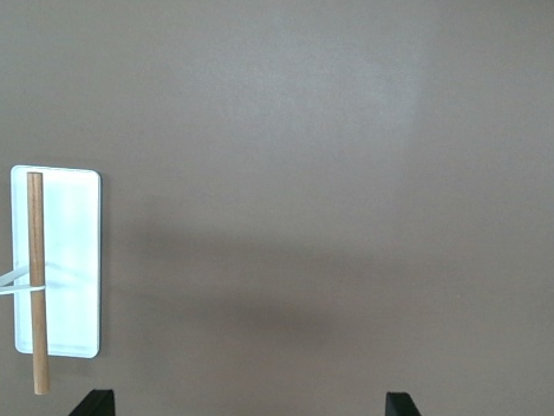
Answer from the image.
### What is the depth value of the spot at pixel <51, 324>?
Around 57.4 cm

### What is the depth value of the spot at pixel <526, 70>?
Around 53.1 cm

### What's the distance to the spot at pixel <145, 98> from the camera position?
Around 54.2 cm

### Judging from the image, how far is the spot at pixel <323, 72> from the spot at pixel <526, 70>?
Around 23.5 cm

